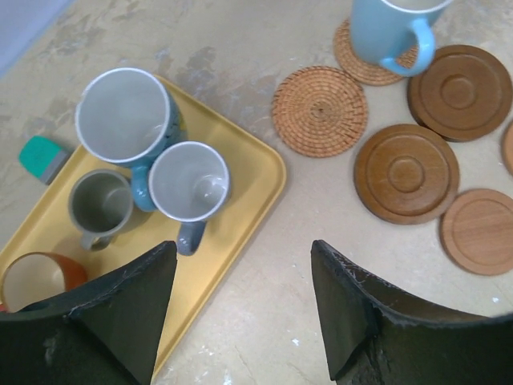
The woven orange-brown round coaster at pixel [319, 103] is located 10 in from the end effector's fingertips.
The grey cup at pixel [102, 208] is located 10 in from the end effector's fingertips.
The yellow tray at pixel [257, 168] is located 8 in from the end effector's fingertips.
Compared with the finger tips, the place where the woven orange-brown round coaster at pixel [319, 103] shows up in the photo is higher.
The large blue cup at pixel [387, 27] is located 10 in from the end effector's fingertips.
